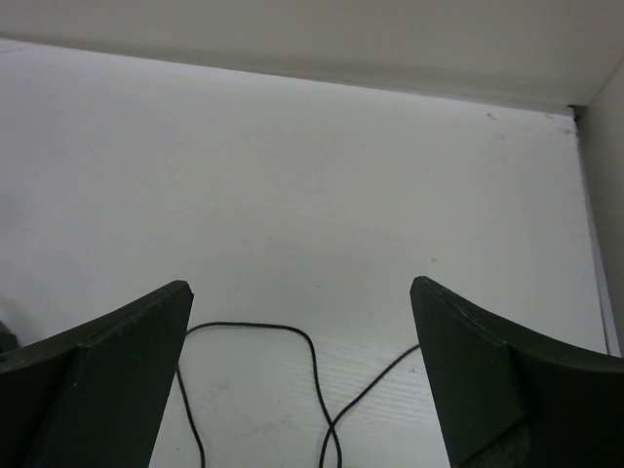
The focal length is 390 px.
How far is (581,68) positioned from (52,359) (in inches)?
25.29

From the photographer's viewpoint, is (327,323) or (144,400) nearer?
(144,400)

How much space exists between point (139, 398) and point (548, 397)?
0.10 m

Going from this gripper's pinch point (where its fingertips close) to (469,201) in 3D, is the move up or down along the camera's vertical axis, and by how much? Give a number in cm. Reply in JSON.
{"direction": "up", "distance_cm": 6.1}

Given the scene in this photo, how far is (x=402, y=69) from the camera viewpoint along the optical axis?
56.1 cm

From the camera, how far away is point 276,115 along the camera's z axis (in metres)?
0.54

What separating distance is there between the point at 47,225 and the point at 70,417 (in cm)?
46.5

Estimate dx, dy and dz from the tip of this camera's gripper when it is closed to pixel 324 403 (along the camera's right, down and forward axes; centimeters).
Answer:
(1.4, 13.1, 19.8)

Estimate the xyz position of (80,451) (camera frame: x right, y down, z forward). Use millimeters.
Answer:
(-49, 45, 79)

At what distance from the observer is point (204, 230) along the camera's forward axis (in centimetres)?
44.4

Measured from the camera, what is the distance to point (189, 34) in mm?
585

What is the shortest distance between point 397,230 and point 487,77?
0.29m

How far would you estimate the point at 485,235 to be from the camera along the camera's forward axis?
0.43 m

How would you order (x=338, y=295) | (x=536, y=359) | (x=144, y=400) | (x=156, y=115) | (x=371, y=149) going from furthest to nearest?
(x=156, y=115) → (x=371, y=149) → (x=338, y=295) → (x=144, y=400) → (x=536, y=359)

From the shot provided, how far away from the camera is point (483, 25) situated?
48.6cm

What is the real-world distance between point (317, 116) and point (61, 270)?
0.37 meters

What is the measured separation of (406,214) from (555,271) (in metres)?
0.17

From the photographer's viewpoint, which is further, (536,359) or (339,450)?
(339,450)

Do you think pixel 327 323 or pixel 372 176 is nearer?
pixel 327 323

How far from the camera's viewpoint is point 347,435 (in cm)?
33.3

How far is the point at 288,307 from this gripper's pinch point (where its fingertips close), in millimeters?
251

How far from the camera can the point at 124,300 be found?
0.40 meters

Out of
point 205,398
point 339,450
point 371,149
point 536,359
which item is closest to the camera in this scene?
point 536,359

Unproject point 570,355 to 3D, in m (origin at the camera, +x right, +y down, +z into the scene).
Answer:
(0.049, 0.023, 0.073)

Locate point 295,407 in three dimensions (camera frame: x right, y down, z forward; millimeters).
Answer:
(-16, 153, 346)

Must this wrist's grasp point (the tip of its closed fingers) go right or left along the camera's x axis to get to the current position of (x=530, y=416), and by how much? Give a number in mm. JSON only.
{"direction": "right", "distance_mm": 44}

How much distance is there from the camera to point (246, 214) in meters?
0.45
